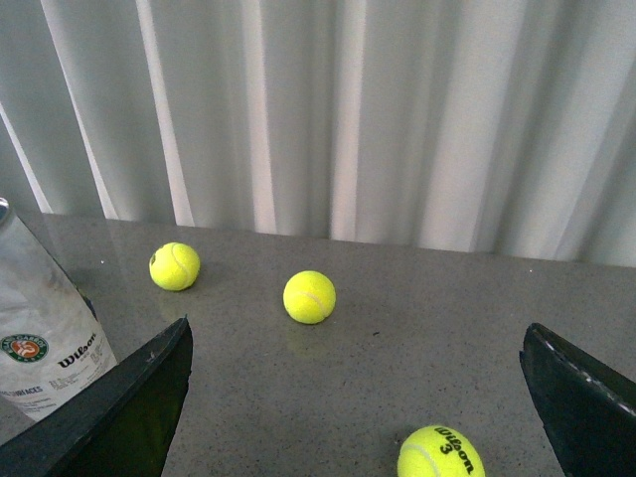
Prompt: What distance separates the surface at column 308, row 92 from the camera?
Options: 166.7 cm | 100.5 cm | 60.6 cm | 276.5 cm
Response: 60.6 cm

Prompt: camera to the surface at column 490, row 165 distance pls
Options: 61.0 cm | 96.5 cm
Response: 61.0 cm

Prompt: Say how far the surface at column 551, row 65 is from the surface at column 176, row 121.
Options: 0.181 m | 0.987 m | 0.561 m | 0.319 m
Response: 0.561 m

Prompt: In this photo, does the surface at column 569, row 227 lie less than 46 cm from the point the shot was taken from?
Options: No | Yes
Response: No

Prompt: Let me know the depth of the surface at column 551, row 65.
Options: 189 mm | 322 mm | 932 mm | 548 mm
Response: 548 mm

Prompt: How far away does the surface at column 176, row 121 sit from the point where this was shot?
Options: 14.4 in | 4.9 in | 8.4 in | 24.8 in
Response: 24.8 in

